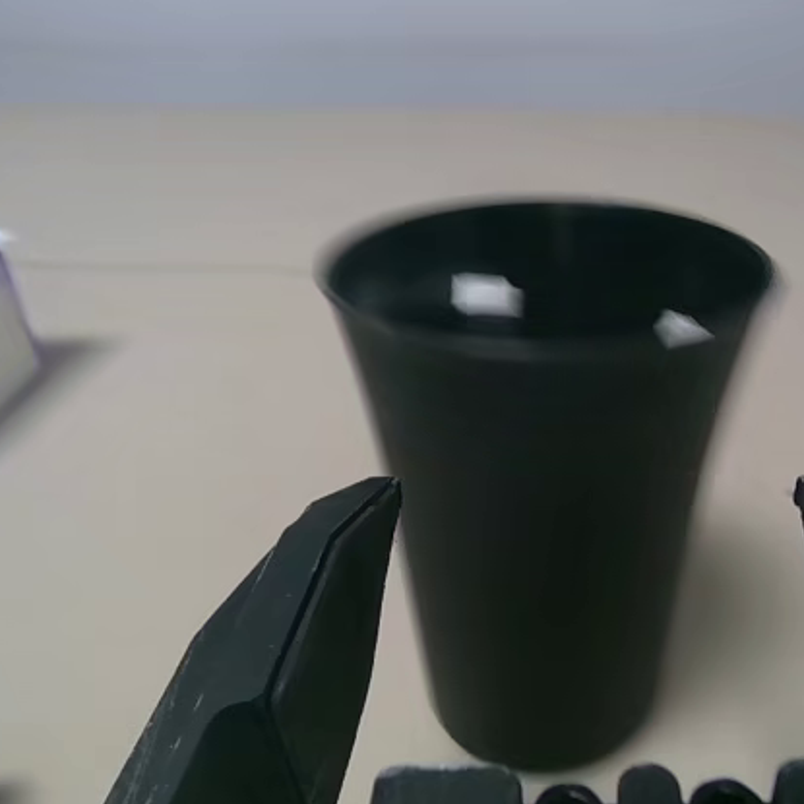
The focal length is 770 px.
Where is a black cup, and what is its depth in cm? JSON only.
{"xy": [543, 386], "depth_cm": 11.4}
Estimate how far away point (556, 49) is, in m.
1.008
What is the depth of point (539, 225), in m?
0.177
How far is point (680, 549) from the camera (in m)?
0.159
